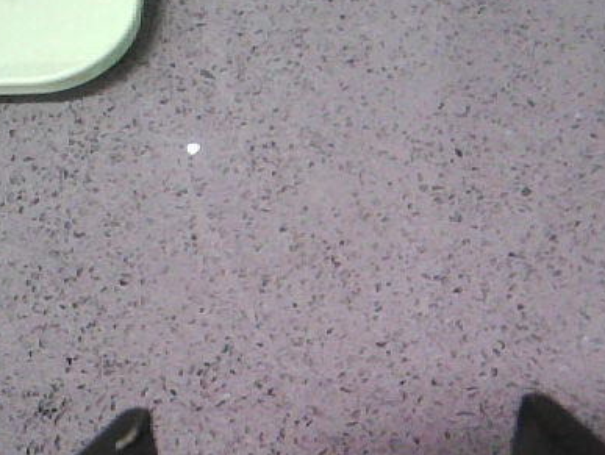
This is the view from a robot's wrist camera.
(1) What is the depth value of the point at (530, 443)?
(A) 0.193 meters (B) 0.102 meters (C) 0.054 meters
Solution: B
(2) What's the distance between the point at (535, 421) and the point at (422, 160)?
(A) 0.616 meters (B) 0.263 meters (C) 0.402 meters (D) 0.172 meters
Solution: D
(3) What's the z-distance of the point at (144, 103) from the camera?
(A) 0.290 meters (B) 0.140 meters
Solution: A
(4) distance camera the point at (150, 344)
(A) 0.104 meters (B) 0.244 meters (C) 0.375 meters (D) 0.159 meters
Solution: B
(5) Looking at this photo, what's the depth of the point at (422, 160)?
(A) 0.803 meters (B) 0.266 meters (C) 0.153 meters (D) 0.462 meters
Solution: B
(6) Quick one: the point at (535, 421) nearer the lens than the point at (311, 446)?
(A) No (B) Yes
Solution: B
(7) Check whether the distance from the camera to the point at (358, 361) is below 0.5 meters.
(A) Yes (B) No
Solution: A
